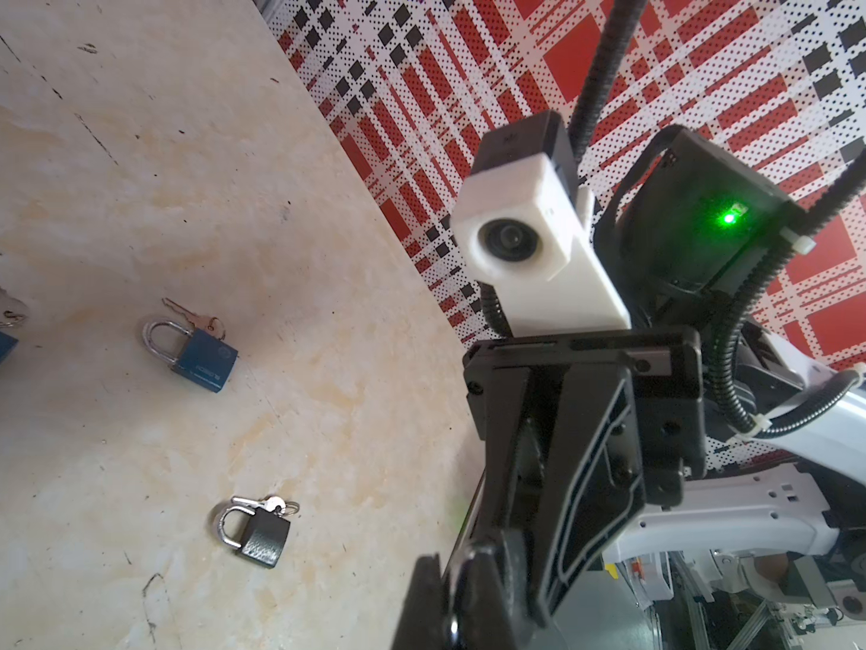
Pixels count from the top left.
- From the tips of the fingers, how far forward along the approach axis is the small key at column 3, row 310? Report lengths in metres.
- About 0.160 m along the axis.
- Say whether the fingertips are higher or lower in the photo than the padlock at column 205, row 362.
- In the photo, the fingertips appear lower than the padlock at column 205, row 362.
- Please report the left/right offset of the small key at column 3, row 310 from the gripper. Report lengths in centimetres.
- My estimate is 25.9 cm left.
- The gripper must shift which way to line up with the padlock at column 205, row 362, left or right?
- The padlock at column 205, row 362? left.
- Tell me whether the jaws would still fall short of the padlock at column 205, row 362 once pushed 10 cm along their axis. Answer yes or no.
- yes
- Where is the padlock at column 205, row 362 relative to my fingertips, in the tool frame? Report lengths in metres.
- It's 0.183 m left, 0.053 m down and 0.207 m forward.
